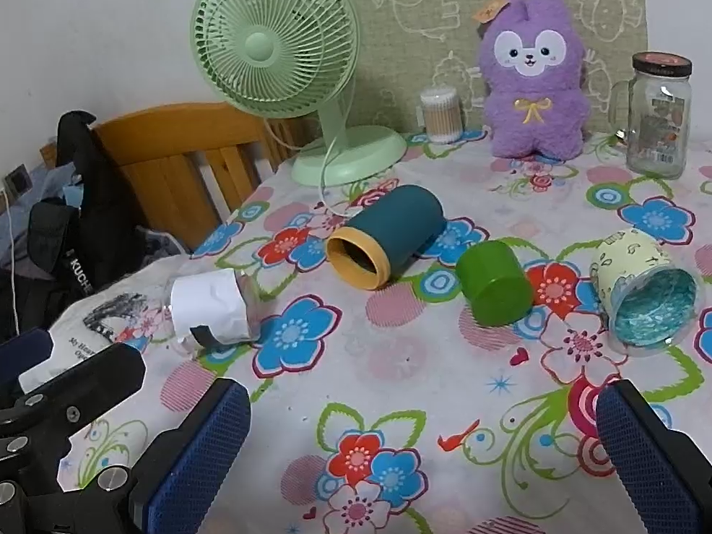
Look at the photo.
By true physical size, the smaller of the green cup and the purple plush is the green cup.
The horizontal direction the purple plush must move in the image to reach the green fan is left.
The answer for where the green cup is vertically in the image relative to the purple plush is down.
